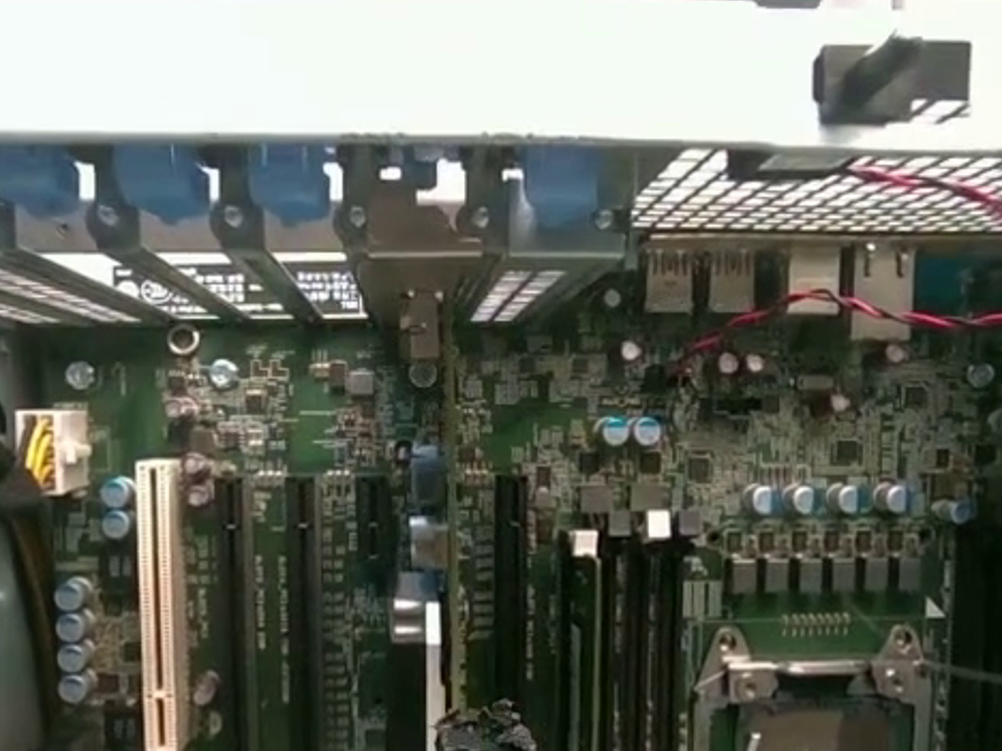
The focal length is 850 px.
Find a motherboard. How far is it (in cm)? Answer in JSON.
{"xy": [337, 544], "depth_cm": 25.1}
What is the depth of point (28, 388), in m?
0.24
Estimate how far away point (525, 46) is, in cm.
9.7
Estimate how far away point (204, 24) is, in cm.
9.5
